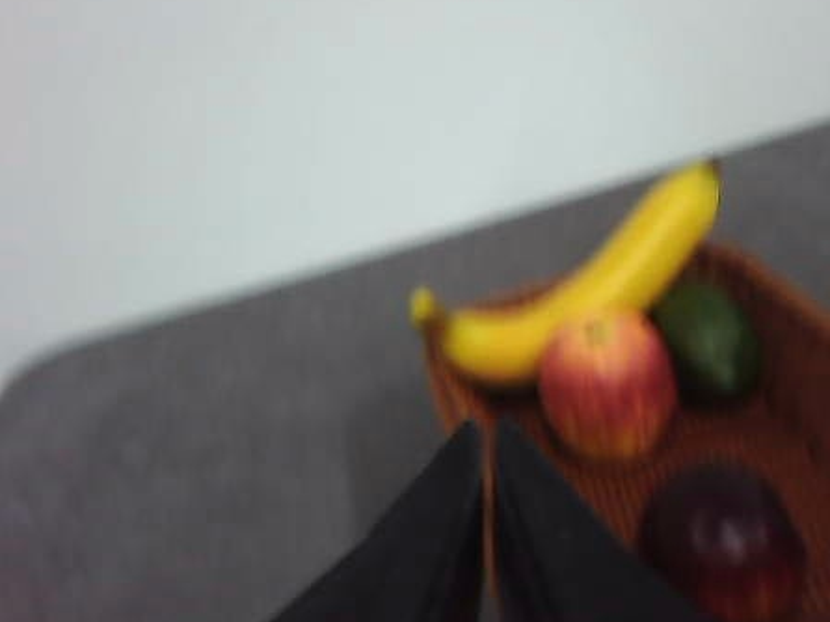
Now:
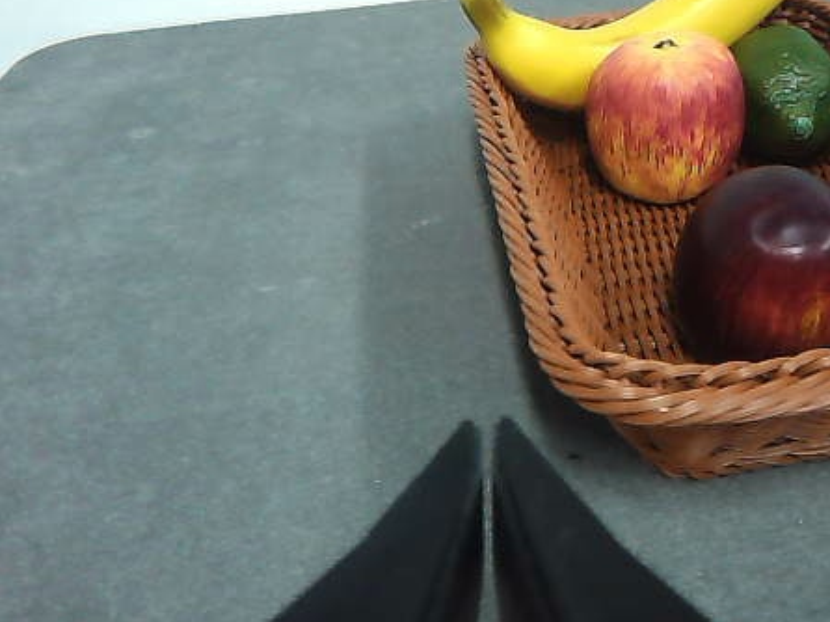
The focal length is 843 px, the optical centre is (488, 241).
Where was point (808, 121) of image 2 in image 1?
[730, 375]
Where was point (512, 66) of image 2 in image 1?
[466, 362]
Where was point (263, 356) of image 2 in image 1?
out of view
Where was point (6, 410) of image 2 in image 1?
out of view
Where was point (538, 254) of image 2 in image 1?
hidden
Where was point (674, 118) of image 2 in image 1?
[614, 399]
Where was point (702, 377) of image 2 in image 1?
out of view
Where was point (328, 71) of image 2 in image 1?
[299, 348]
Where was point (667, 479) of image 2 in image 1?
out of view
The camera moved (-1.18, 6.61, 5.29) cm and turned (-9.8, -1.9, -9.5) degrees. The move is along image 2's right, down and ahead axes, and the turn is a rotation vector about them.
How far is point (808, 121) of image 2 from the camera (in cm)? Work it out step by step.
Match in image 1: (730, 375)
Lens distortion: small
Without the rotation = (730, 375) rotated by (9.8, 1.9, 9.5) degrees = (743, 271)
Disparity in y = 271 - 121 = 150 px
Pixels from centre = 271 - 241 = 30 px
Depth = (focal length × move down - pixels from centre × move ahead) / disparity = (843 × 6.61 - 30 × 5.29) / 150 = (5572.23 - 158.7) / 150 = 5413.53 / 150 = 36.1 cm
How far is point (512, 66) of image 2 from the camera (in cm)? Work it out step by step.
Match in image 1: (466, 362)
Lens distortion: small
Without the rotation = (466, 362) rotated by (9.8, 1.9, 9.5) degrees = (486, 215)
Disparity in y = 215 - 66 = 149 px
Pixels from centre = 215 - 241 = -26 px
Depth = (focal length × move down - pixels from centre × move ahead) / disparity = (843 × 6.61 - (-26) × 5.29) / 149 = (5572.23 - (-137.54)) / 149 = 5709.77 / 149 = 38.3 cm
